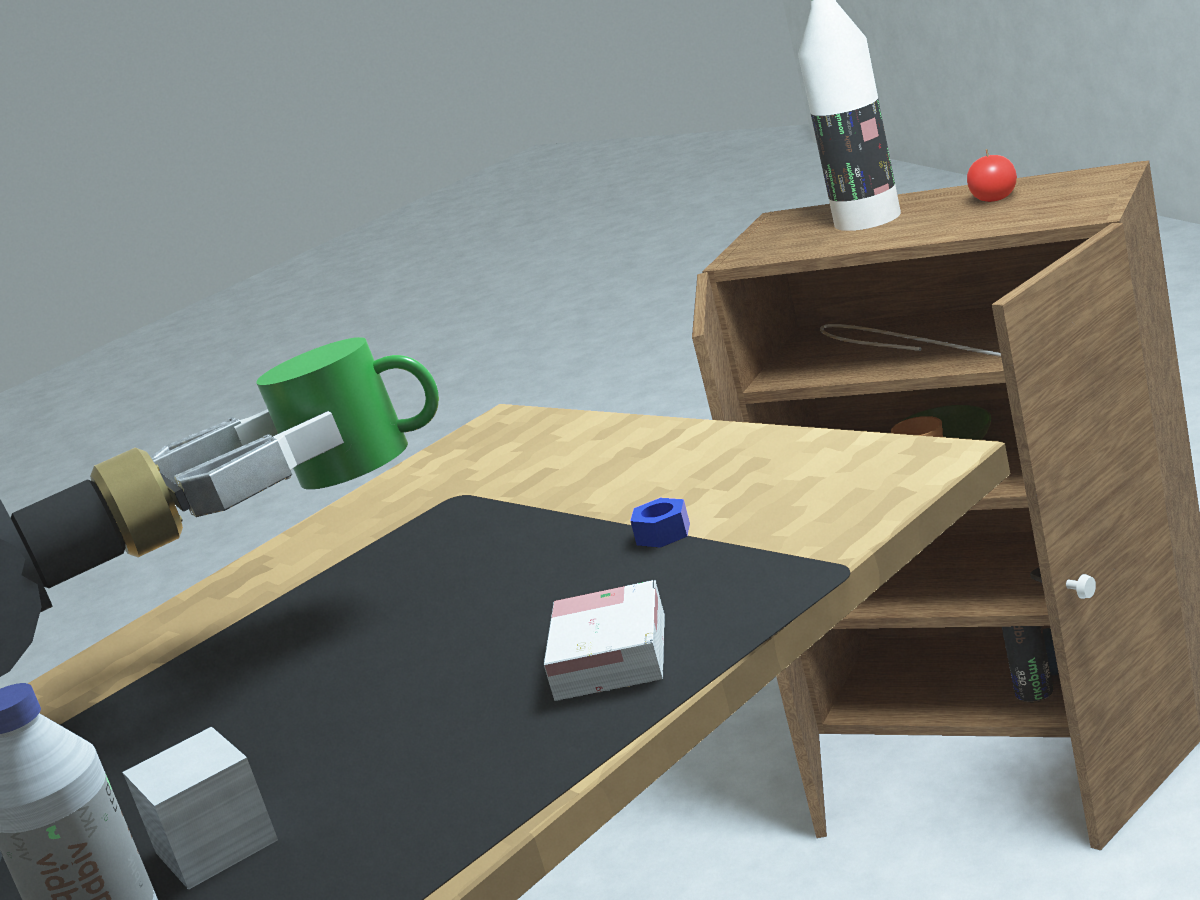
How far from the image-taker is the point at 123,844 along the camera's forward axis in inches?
37.28

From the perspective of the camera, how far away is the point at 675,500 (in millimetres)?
1285

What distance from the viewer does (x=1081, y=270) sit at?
1.95 metres

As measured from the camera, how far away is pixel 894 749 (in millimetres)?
2418

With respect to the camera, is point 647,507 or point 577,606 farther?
point 647,507

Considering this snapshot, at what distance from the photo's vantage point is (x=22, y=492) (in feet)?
15.05

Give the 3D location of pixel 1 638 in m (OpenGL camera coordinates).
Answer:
(-0.394, -0.124, -1.143)

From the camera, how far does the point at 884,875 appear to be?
2164mm

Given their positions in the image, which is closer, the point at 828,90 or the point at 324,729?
the point at 324,729

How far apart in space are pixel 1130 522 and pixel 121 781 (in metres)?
1.34

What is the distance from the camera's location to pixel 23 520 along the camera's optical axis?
1.17 metres

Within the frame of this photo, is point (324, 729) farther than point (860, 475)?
No

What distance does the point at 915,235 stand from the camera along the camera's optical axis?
85.29 inches

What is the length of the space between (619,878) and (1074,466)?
0.82 m

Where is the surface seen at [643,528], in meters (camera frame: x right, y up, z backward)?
(0.032, -0.057, -1.266)

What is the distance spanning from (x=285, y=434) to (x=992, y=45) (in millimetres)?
3924

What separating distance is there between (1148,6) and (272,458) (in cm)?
340.8
